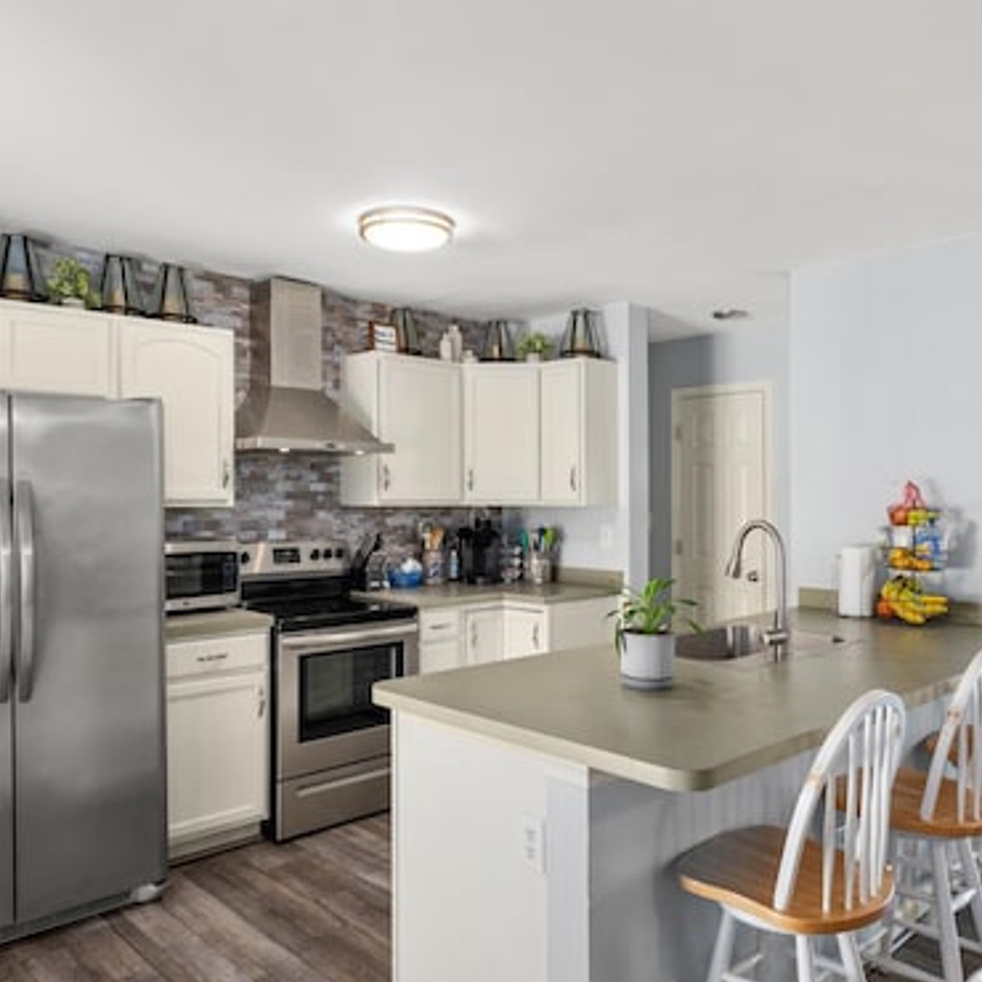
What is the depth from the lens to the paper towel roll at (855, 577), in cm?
358.6
